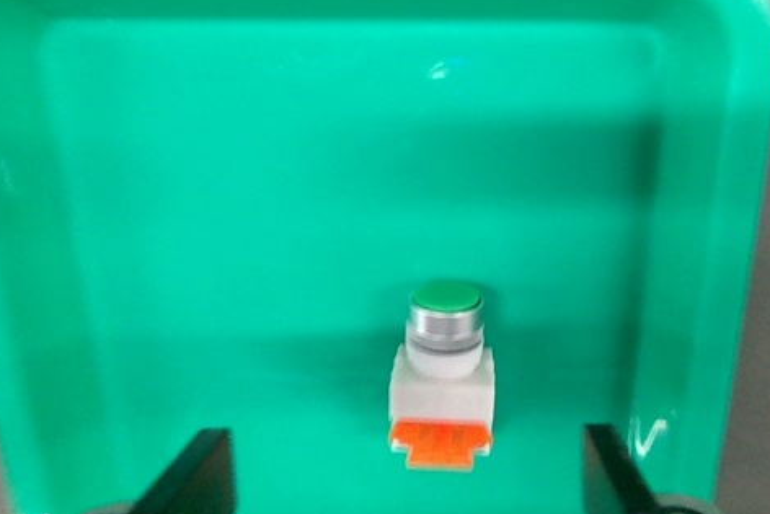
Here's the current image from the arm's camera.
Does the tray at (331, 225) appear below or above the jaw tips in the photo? above
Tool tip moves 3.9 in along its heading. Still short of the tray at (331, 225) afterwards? no
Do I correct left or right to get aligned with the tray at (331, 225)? left
